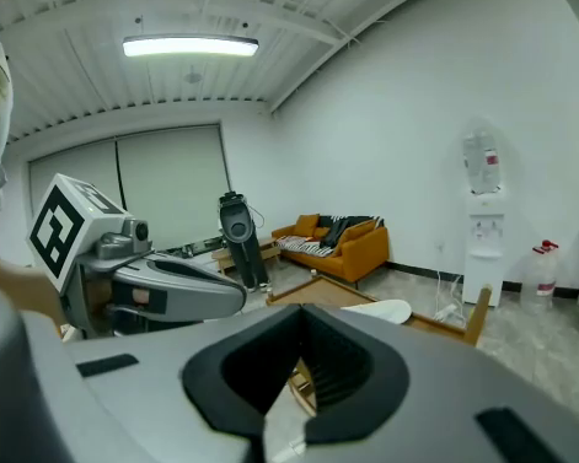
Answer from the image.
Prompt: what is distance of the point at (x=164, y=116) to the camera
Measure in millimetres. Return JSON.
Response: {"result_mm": 2241}

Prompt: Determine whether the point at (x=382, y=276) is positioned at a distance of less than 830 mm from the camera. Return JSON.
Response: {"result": false}

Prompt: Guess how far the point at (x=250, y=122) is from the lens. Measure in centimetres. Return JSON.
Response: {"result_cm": 296.4}

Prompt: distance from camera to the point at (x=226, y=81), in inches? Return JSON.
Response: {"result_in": 84.5}

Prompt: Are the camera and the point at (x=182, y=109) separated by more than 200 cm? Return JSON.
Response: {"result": true}

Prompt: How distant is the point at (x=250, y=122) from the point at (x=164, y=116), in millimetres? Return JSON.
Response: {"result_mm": 1434}

